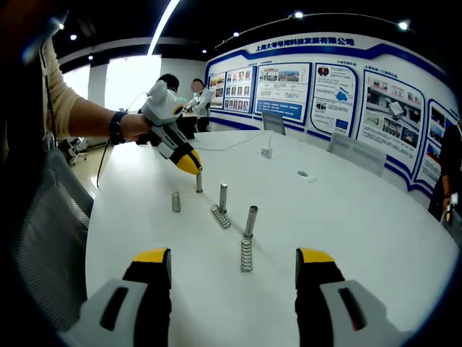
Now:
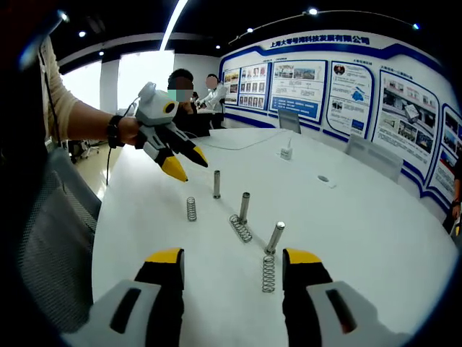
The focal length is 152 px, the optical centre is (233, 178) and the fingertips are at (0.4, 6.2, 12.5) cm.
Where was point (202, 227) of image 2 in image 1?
[186, 217]
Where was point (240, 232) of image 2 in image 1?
[220, 220]
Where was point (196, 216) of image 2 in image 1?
[180, 208]
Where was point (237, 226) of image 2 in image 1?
[218, 215]
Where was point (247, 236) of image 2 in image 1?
[227, 222]
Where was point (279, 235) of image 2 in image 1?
[254, 219]
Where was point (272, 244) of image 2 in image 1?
[249, 229]
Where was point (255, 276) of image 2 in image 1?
[234, 257]
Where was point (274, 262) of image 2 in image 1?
[252, 245]
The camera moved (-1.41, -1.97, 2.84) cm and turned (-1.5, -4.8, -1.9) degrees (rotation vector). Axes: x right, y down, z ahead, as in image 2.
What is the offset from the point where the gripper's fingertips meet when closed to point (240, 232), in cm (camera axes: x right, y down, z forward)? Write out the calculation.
Match in image 1: (220, 220)
Lens distortion: small
With the camera's turn undone = (220, 220) rotated by (1.5, 4.8, 1.9) degrees = (232, 215)
Parallax in y = 215 - 232 = -17 px
Pixels from centre = 215 - 178 = 37 px
Depth = (focal length * move down - pixels from centre * move ahead) / parallax = (152 * (-1.97) - 37 * 2.84) / (-17) = (-299.44 - 105.08) / (-17) = -404.52 / (-17) = 23.8 cm
Right of the camera: about 1.2 cm
Down from the camera: about 8.7 cm
Offset = (right, down, depth) - fingertips = (1.2, 8.7, 23.8) - (0.4, 6.2, 12.5) = (0.8, 2.5, 11.3) cm
Would closing now pinch that exact spot? no
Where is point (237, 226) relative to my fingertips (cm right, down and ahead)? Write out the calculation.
Match in image 1: (218, 215)
Lens distortion: small
With the camera's turn undone = (218, 215) rotated by (1.5, 4.8, 1.9) degrees = (230, 210)
Parallax in y = 210 - 226 = -16 px
Pixels from centre = 210 - 178 = 32 px
Depth = (focal length * move down - pixels from centre * move ahead) / parallax = (152 * (-1.97) - 32 * 2.84) / (-16) = (-299.44 - 90.88) / (-16) = -390.32 / (-16) = 24.4 cm
Right of the camera: about 0.7 cm
Down from the camera: about 7.9 cm
Offset = (right, down, depth) - fingertips = (0.7, 7.9, 24.4) - (0.4, 6.2, 12.5) = (0.3, 1.7, 11.9) cm
Would closing now pinch that exact spot? no
